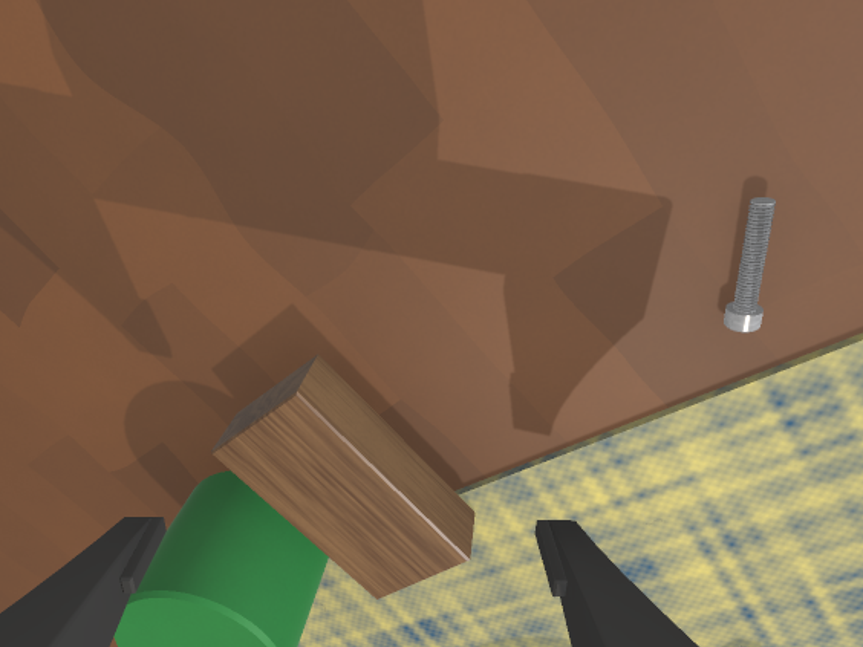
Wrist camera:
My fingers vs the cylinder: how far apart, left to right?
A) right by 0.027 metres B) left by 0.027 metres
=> B)
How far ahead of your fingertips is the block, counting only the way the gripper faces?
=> 0.008 metres
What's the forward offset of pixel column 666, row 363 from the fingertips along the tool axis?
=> 0.012 metres
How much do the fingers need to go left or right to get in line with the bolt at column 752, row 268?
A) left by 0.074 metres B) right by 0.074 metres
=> B)
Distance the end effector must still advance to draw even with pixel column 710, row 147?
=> 0.008 metres
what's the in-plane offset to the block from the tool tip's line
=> left by 0.001 metres, up by 0.005 metres
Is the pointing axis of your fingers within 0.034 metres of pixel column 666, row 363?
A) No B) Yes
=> A)
